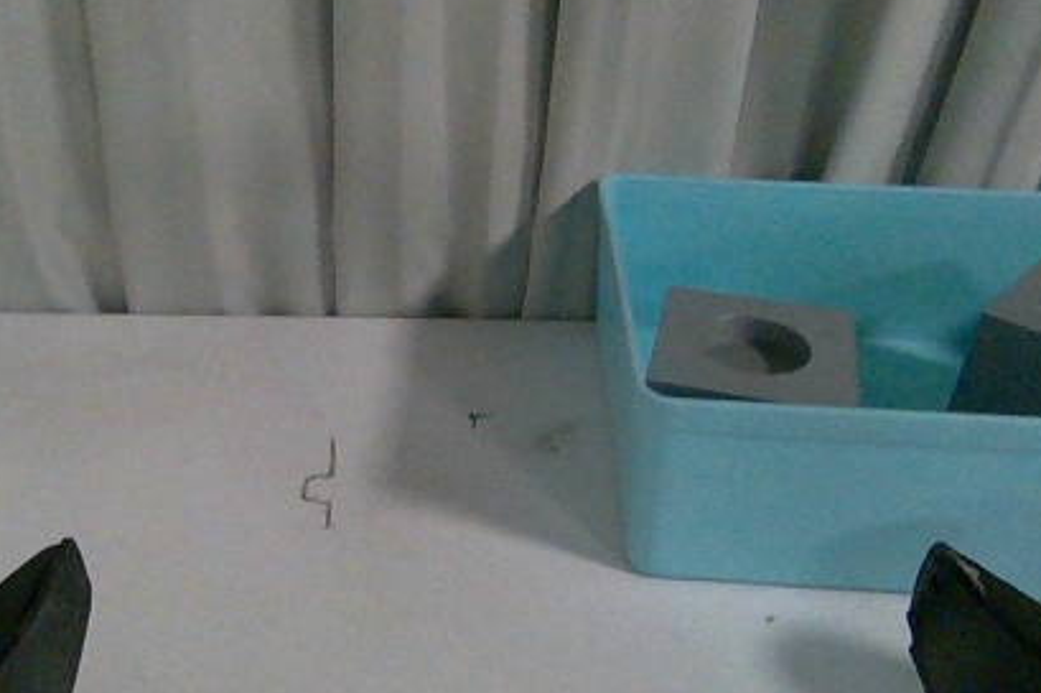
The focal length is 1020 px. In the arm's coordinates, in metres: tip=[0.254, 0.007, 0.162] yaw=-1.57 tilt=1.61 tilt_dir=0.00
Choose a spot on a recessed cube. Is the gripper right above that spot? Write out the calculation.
Recessed cube: pixel (724, 345)
Going straight down, the gripper lands: below the picture
Offset right in the picture: about 0.159 m
Offset up in the picture: about 0.350 m
Picture right, in the arm's axes = (cos(yaw), sin(yaw)) = (cos(-1.57), sin(-1.57)) = (0.001, -1.000)
Picture up, in the arm's axes = (-sin(yaw), cos(yaw)) = (1.000, 0.001)
Move = offset right * picture right + offset up * picture up = 0.159 * (0.001, -1.000) + 0.350 * (1.000, 0.001) = (0.350, -0.159) m
New position = tip + move = (0.254, 0.007) + (0.350, -0.159) = (0.604, -0.152) m
Distance to move = sqrt(0.350^2 + (-0.159)^2) = 0.384 m
Lined up (within 0.02 m)? 0.384 >= 0.02, so no
